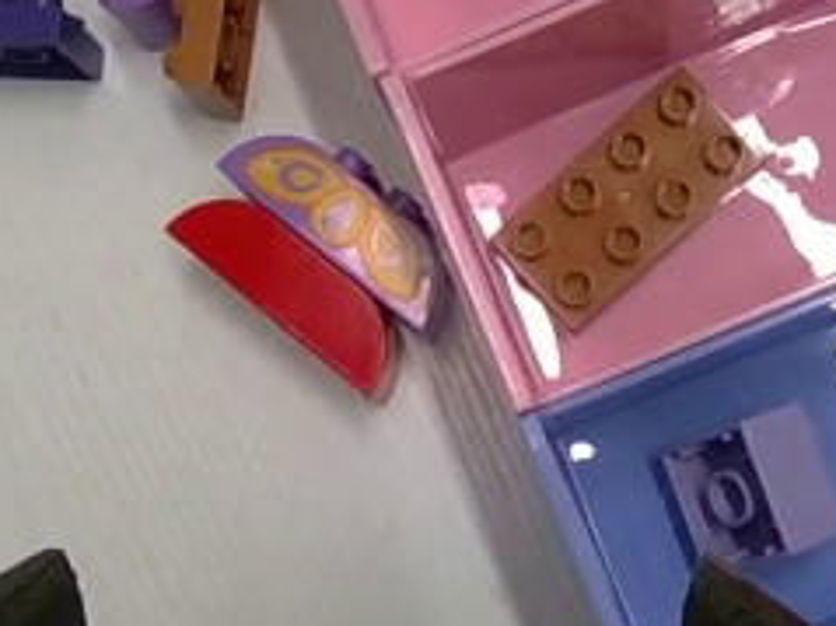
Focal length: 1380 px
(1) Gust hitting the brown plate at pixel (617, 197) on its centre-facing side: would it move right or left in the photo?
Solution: right
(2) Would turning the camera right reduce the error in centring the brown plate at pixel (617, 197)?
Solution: yes
